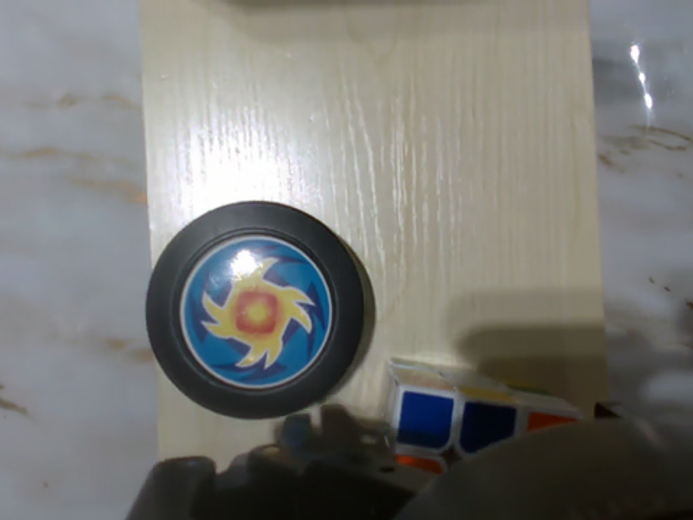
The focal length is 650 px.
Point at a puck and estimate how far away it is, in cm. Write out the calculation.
Pixel: (257, 293)
Edges: (146, 310), (364, 310)
Span in pixels = 364 − 146 = 218 px
Physical span ≈ 7.3 cm
Depth = focal length × physical span / span in pixels = 650 × 7.3 / 218 = 21.8 cm
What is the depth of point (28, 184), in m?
0.38
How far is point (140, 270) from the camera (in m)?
0.38
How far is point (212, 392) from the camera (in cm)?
21.6
